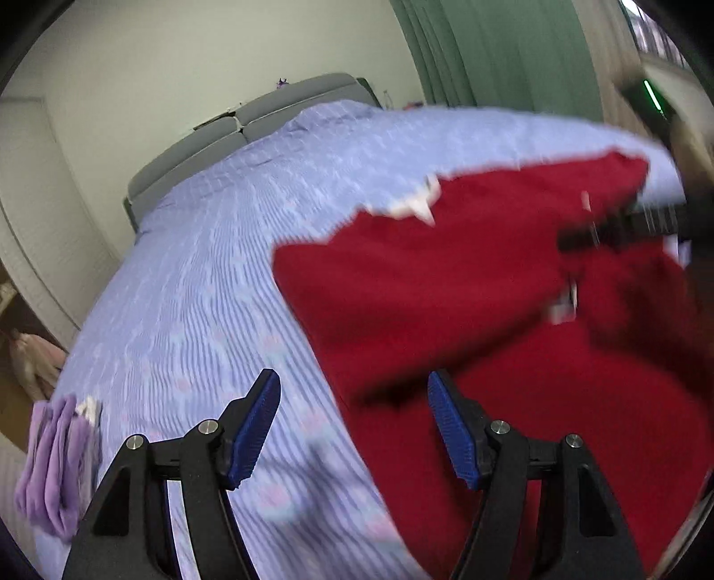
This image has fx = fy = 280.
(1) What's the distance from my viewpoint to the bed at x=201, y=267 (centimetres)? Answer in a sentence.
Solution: In this image, the depth of the bed at x=201, y=267 is roughly 37.5 cm.
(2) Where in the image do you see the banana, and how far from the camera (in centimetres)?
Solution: I don't see any banana in this image.
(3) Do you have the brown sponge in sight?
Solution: no
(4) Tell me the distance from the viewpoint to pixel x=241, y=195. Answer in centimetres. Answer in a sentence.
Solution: In this image, the depth of pixel x=241, y=195 is roughly 64.1 cm.
